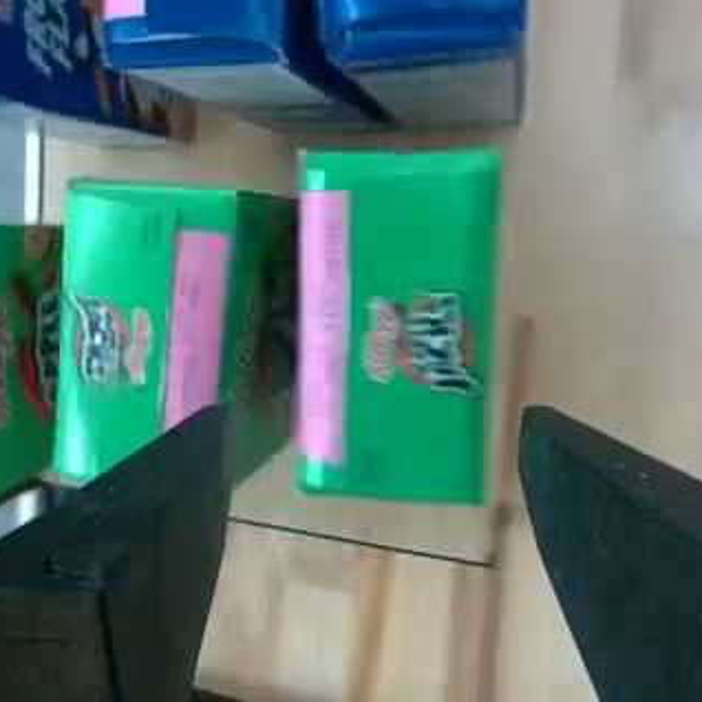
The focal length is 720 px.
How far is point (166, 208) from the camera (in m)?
0.15
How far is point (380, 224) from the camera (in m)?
0.14
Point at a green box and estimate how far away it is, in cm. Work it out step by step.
Pixel: (398, 208)
Opposite edges: (395, 497), (400, 155)
Span in the image = √((400 - 395)² + (497 - 155)²) = 342 px
Physical span ≈ 6.7 cm
Depth = focal length · physical span / span in the image = 720 · 6.7 / 342 = 14.1 cm
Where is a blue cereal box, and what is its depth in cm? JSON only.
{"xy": [210, 3], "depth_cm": 14.4}
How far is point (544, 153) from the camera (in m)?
0.29
